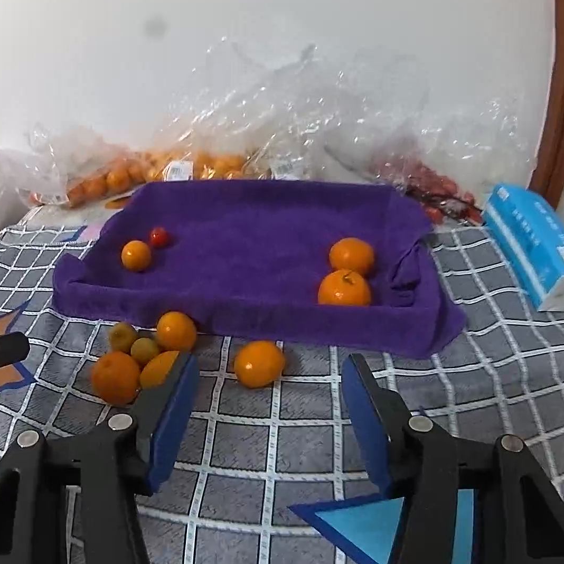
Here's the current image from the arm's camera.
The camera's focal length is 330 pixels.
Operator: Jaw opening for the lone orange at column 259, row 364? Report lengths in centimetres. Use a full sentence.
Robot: The breadth of the lone orange at column 259, row 364 is about 3.7 centimetres.
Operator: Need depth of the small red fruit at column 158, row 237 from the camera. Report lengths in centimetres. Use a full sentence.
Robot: Seen from the camera, the small red fruit at column 158, row 237 lies at a depth of 34.0 centimetres.
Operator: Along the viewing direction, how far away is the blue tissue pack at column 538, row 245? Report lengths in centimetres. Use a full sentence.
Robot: The blue tissue pack at column 538, row 245 has a depth from the camera of 24.4 centimetres.
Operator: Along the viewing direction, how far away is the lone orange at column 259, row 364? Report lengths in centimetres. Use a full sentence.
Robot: The range from the camera to the lone orange at column 259, row 364 is 21.7 centimetres.
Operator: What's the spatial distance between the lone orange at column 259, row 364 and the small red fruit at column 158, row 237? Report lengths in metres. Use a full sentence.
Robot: The segment joining the lone orange at column 259, row 364 and the small red fruit at column 158, row 237 has a length of 0.197 metres.
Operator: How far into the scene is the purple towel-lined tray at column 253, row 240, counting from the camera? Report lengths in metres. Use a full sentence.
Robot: Looking through the camera, the purple towel-lined tray at column 253, row 240 is about 0.353 metres away.
